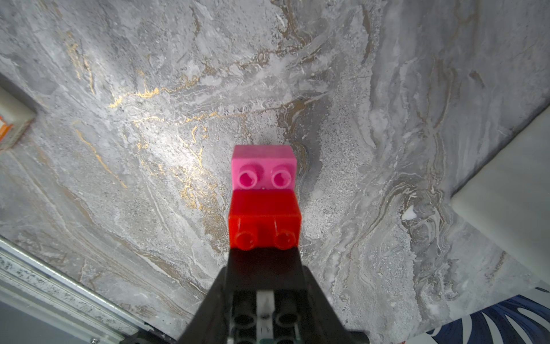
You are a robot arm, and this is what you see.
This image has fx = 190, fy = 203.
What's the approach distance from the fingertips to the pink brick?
2.8 cm
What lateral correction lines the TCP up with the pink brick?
left: 0.3 cm
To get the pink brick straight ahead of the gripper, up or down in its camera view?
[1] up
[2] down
1
